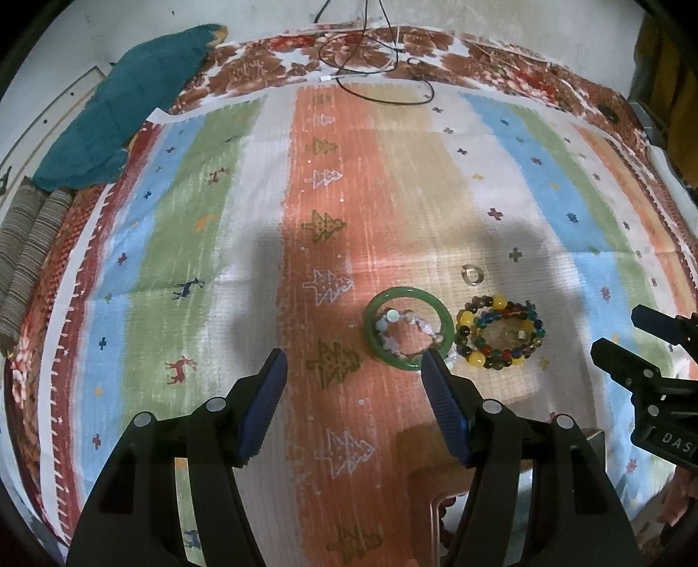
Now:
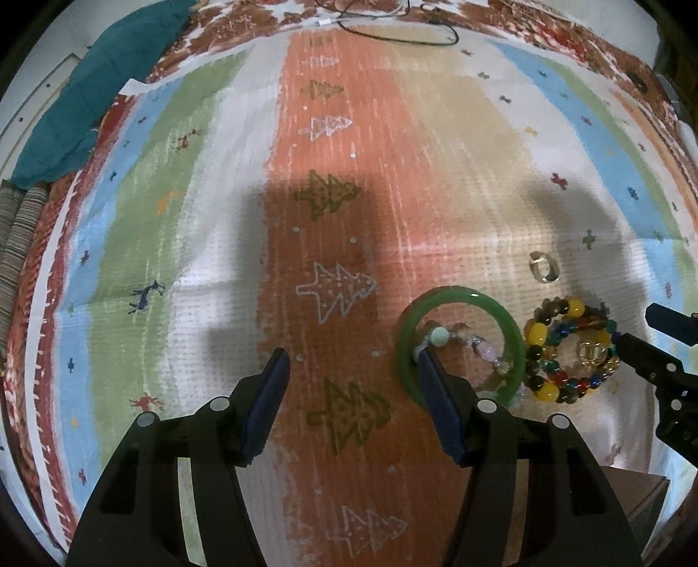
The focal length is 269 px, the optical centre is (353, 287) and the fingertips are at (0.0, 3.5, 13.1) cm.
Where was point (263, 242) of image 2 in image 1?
[281, 255]
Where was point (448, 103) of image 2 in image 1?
[414, 157]
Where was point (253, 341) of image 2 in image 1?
[273, 315]
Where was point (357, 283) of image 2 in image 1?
[341, 282]
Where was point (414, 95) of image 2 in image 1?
[389, 152]
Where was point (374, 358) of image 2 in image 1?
[350, 328]
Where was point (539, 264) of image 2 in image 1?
[469, 272]
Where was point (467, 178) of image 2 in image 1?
[420, 216]
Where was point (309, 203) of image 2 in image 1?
[311, 232]
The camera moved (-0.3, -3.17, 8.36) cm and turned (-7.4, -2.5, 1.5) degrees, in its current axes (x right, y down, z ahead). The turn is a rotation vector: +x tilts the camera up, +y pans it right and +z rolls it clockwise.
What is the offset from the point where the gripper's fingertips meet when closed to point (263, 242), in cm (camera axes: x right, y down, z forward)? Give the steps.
Match in image 1: (281, 255)
Lens distortion: small
Corrected for the turn = (281, 255) rotated by (7.4, 2.5, -1.5) degrees = (291, 221)
Parallax in x = 291 - 263 = 28 px
Pixels from centre = 291 - 353 = -62 px
Depth = (focal length * move right - pixels from centre * move ahead) / parallax = (269 * (-0.3) - (-62) * 8.36) / 28 = (-80.7 - (-518.32)) / 28 = 437.62 / 28 = 15.6 cm
Right of the camera ≈ -5.5 cm
Down from the camera ≈ -2.8 cm
Offset = (right, down, depth) - fingertips = (-5.5, -2.8, 15.6) - (0.0, 3.5, 13.1) = (-5.5, -6.3, 2.5) cm
Between the fingers? no
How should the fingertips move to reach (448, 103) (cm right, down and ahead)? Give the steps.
Match in image 1: (414, 157)
Lens distortion: too large to triangulate
Estimated depth ≈ 19.3 cm
Right of the camera ≈ 8.7 cm
Down from the camera ≈ -17.0 cm
Offset = (right, down, depth) - fingertips = (8.7, -17.0, 19.3) - (0.0, 3.5, 13.1) = (8.7, -20.5, 6.2) cm
Between the fingers? no
